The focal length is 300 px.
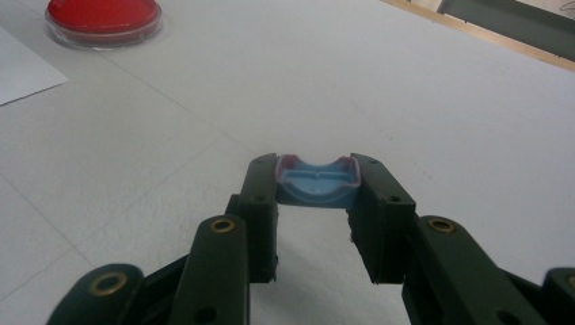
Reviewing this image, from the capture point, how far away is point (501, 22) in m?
1.411

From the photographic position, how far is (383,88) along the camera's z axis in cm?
23.3

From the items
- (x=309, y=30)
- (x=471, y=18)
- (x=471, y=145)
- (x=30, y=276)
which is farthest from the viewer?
(x=471, y=18)

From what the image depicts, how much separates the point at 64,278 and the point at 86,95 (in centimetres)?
11.7

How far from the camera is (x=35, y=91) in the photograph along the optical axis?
17.9 centimetres

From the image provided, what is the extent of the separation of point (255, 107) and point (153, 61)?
87 mm

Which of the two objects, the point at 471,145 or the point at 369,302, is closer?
the point at 369,302

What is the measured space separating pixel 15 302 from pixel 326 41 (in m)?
0.267

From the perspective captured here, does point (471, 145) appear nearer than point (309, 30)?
Yes

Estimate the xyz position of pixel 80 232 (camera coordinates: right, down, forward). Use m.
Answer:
(-0.090, 0.031, 0.128)

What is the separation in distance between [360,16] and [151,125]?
25.1 cm

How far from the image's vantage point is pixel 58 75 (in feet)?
0.627

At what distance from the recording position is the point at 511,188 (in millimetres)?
180

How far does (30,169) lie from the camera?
0.144 metres

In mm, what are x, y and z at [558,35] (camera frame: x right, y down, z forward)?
(1304, -608, 1413)

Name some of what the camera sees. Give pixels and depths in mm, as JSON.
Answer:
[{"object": "paper", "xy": [21, 67], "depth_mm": 191}, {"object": "red dish", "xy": [103, 16], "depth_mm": 220}]

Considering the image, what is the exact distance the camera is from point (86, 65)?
20.1cm

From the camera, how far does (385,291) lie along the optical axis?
12.9 cm
